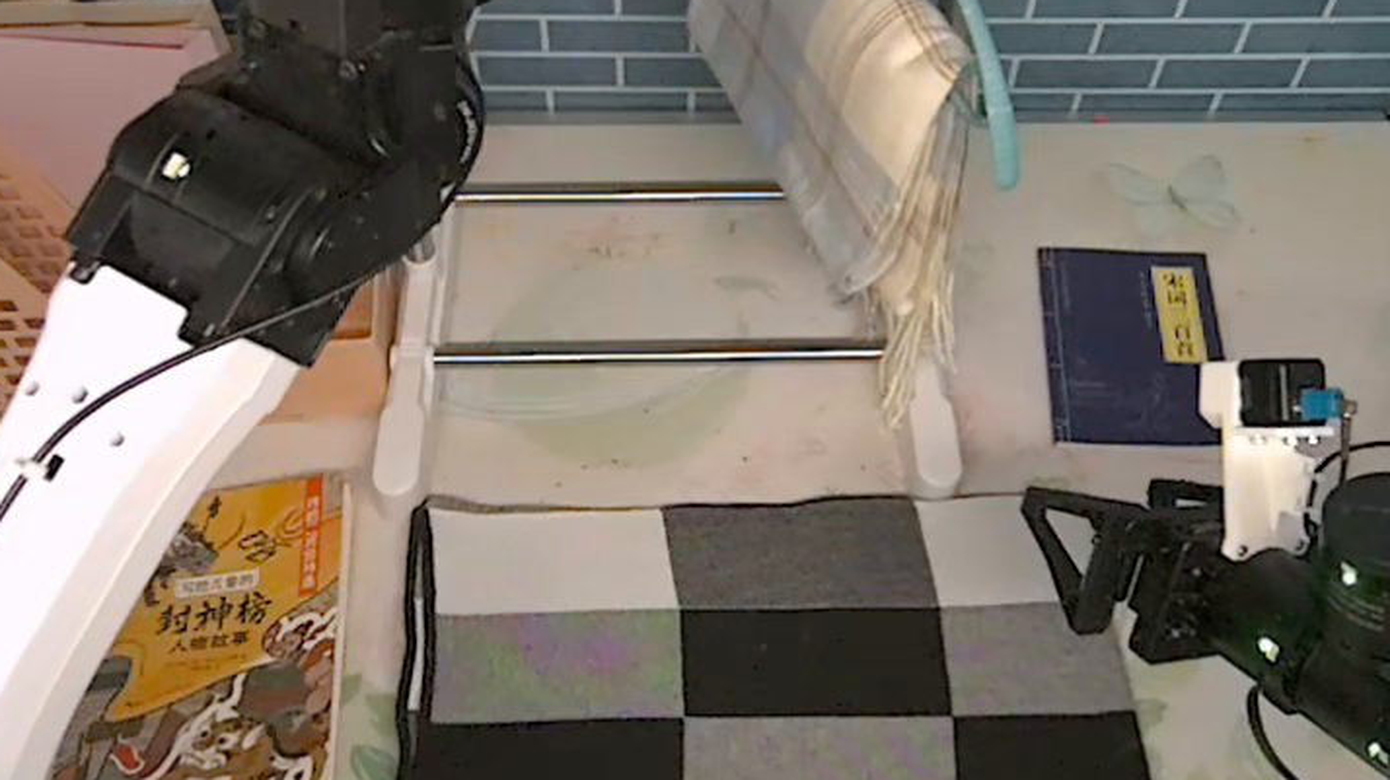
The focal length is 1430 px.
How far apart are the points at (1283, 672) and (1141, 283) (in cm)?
53.0
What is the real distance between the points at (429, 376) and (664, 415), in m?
0.172
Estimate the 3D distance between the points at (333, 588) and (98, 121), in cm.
33.4
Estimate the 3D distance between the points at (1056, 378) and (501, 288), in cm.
42.9
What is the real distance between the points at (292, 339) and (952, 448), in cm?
62.7
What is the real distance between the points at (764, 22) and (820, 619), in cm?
39.5
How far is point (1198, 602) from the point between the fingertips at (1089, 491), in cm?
10.3
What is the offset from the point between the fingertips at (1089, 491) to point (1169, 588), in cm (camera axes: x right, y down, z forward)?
0.5, 2.5, -10.8
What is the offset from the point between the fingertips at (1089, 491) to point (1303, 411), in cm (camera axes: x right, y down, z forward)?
6.5, -5.4, -10.9
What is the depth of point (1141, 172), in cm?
121.2
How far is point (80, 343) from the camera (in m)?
0.431
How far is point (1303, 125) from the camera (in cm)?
126.2
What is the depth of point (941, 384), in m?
1.028
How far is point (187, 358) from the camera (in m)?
0.417
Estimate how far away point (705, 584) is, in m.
0.954
